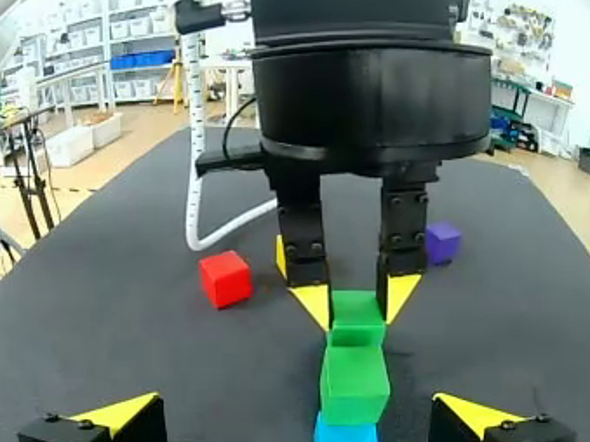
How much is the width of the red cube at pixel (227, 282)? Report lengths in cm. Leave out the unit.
3.8
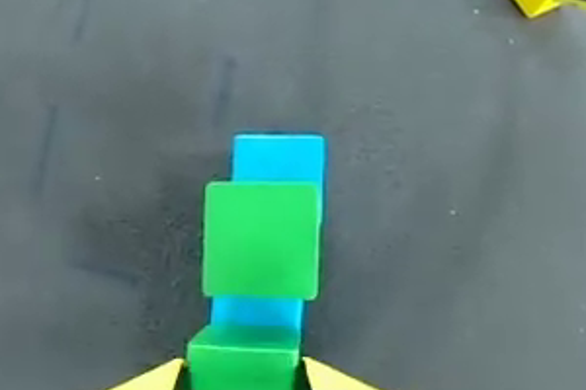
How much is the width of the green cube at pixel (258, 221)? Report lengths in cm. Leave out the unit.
3.0
